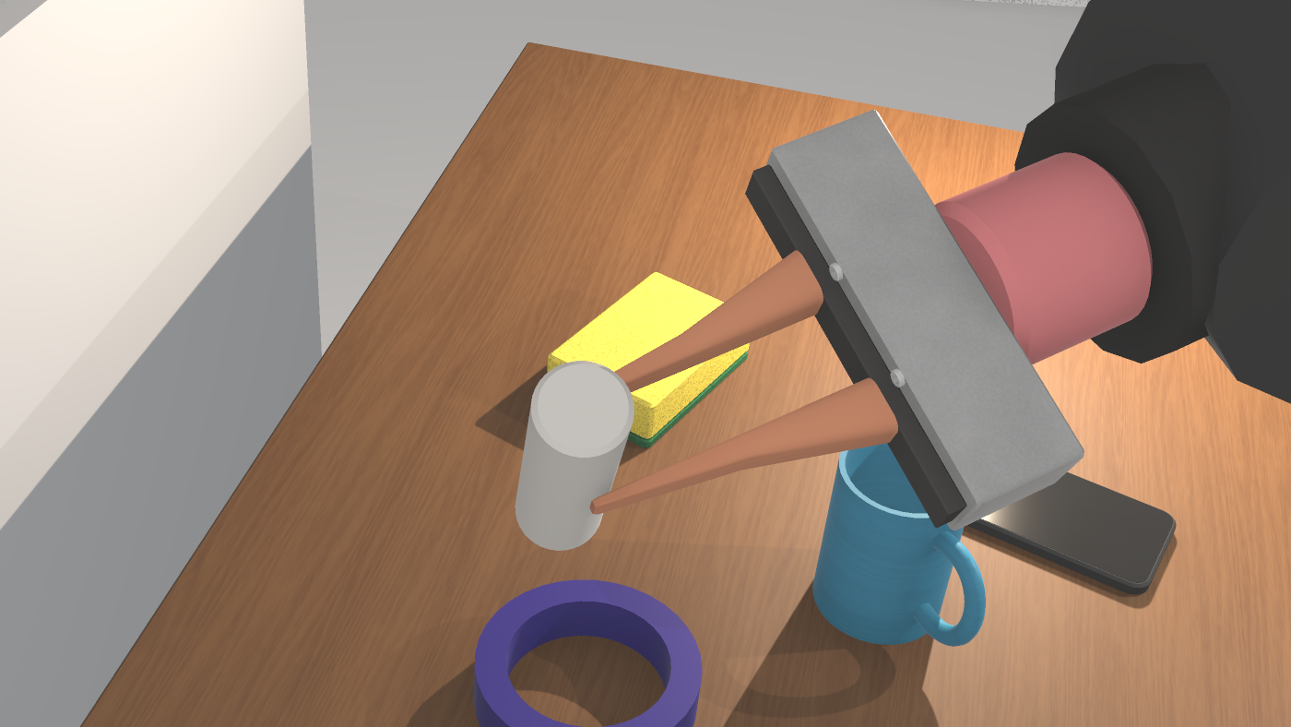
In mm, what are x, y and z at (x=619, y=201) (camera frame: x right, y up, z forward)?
(-18, 110, 1103)

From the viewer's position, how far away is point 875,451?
80.3 cm

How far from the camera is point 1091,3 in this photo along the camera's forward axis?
1.649ft

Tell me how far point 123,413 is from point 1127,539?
687 mm

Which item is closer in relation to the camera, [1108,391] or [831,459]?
[831,459]

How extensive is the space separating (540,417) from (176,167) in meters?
0.840

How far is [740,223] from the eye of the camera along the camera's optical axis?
1.094 m

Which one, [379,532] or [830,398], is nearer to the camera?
[830,398]

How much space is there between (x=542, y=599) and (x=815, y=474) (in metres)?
0.196

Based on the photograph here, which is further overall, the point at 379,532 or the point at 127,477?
the point at 127,477

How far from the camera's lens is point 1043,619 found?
2.700 ft

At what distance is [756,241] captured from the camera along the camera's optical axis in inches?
42.45

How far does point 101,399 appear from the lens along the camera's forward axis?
1106 mm

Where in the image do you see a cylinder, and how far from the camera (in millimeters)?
(571, 452), 378 millimeters

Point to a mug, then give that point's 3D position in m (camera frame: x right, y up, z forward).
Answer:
(890, 558), at (0.116, -0.092, 0.765)

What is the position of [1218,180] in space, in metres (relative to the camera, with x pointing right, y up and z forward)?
(0.153, 0.049, 0.432)

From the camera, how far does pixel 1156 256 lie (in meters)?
0.444

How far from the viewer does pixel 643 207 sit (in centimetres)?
110.0

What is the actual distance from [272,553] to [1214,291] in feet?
1.711
